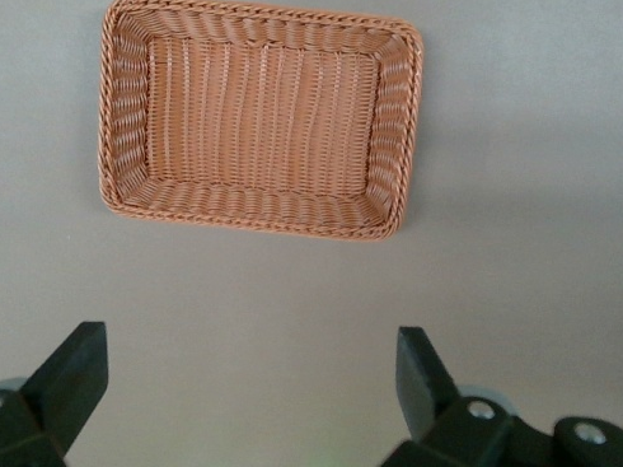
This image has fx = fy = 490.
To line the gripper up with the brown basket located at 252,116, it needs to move 2.8 cm left.
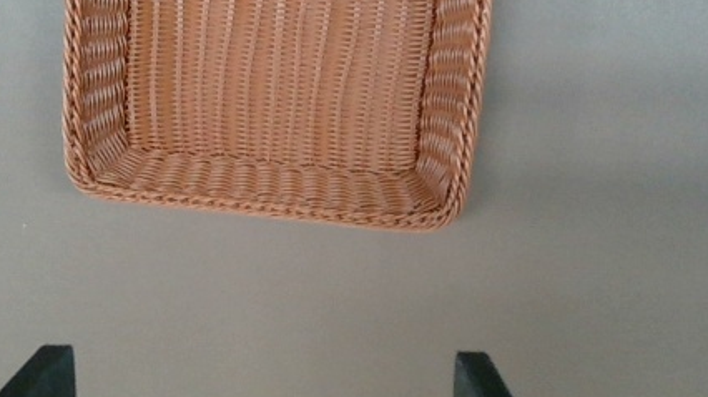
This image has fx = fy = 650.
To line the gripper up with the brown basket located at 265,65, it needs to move 2.8 cm left.
